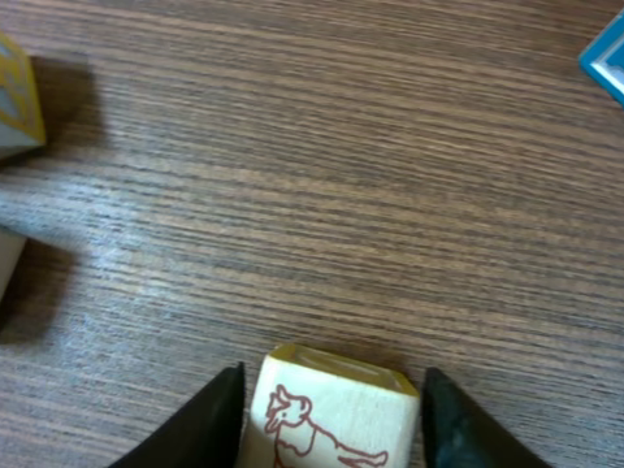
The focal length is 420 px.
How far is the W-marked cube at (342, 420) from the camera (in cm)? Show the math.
Physical size ≈ 2.9 cm
Endpoints: (252, 403), (412, 434)
Size in the image = √((412 - 252)² + (434 - 403)²) = 163 px
Depth = focal length · physical size / size in the image = 420 · 2.9 / 163 = 7.5 cm
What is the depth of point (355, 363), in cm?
10.0
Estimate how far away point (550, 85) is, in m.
0.116
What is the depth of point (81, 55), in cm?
12.2
